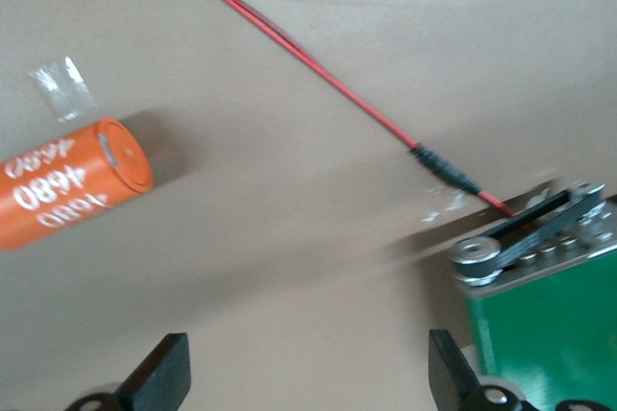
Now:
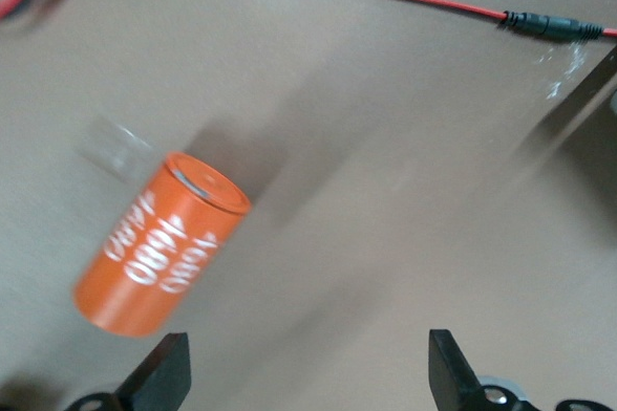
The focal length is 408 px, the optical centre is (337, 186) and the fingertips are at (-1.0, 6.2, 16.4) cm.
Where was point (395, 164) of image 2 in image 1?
[284, 212]
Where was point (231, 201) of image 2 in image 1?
[135, 178]
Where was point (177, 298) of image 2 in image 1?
[47, 231]
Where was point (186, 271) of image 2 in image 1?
[66, 213]
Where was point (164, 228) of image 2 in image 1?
[66, 173]
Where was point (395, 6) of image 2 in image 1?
[338, 98]
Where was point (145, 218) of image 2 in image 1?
[55, 157]
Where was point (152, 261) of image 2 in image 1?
[42, 193]
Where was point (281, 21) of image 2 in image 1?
[248, 65]
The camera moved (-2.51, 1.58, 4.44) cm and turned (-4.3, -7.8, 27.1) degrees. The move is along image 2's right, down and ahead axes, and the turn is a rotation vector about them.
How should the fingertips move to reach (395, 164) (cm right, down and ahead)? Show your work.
Match in image 1: (284, 212)
Lens distortion: small
Without the rotation = (284, 212) rotated by (4.3, 7.8, -27.1) degrees = (348, 191)
Parallax in x = 348 − 395 = -47 px
Pixels from centre = 348 − 337 = 11 px
Depth = (focal length × move right − pixels from centre × move ahead) / parallax = (408 × (-2.51) − 11 × 4.44) / (-47) = (-1024.08 − 48.84) / (-47) = -1072.92 / (-47) = 22.8 cm
Right of the camera = (x − centre x) × depth / focal length = (395 − 337) × 22.8 / 408 = 3.2 cm
Down from the camera = (y − centre y) × depth / focal length = (164 − 186) × 22.8 / 408 = -1.2 cm
Offset = (right, down, depth) − fingertips = (3.2, -1.2, 22.8) − (-1.0, 6.2, 16.4) = (4.2, -7.4, 6.4) cm
If I closed now, would that point be between the fingertips? no
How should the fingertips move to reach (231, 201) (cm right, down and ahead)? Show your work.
Match in image 1: (135, 178)
Lens distortion: small
Without the rotation = (135, 178) rotated by (4.3, 7.8, -27.1) degrees = (209, 225)
Parallax in y = 225 − 201 = 24 px
Pixels from centre = 225 − 186 = 39 px
Depth = (focal length × move down − pixels from centre × move ahead) / parallax = (408 × 1.58 − 39 × 4.44) / 24 = (644.64 − 173.16) / 24 = 471.48 / 24 = 19.6 cm
Right of the camera = (x − centre x) × depth / focal length = (231 − 337) × 19.6 / 408 = -5.1 cm
Down from the camera = (y − centre y) × depth / focal length = (201 − 186) × 19.6 / 408 = 0.7 cm
Offset = (right, down, depth) − fingertips = (-5.1, 0.7, 19.6) − (-1.0, 6.2, 16.4) = (-4.1, -5.5, 3.2) cm
If I closed now, would that point be between the fingertips? no
